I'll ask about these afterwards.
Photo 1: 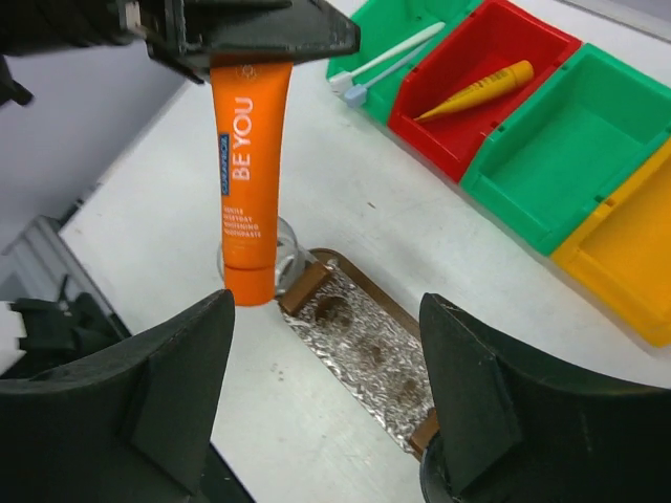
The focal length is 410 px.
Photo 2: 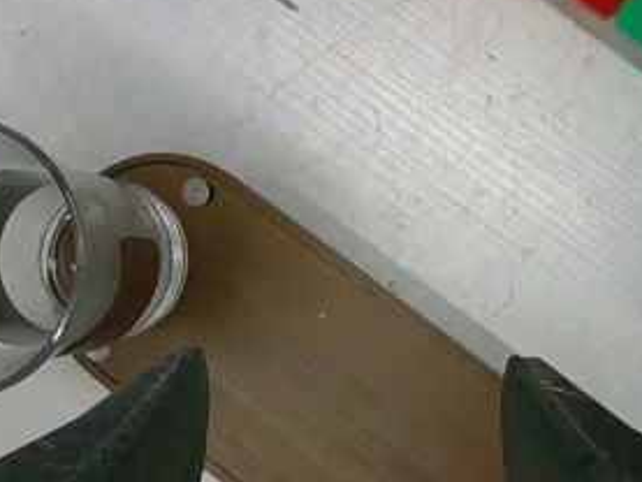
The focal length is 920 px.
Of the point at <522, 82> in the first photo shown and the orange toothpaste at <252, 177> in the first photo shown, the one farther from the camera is the point at <522, 82> in the first photo shown.
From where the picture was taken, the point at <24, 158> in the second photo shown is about 11.6 inches away.
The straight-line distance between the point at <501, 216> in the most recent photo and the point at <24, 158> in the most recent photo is 7.2 inches.
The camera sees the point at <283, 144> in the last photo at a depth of 15.4 inches.
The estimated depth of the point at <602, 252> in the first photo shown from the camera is 16.5 inches.
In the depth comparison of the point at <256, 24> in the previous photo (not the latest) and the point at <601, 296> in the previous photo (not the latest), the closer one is the point at <256, 24> in the previous photo (not the latest).
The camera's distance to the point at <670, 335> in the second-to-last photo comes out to 13.9 inches.
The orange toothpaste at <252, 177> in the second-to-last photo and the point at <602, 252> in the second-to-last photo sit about 15.0 inches from each other.
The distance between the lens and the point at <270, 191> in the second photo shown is 15.4 inches.
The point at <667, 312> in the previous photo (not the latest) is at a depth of 15.3 inches.
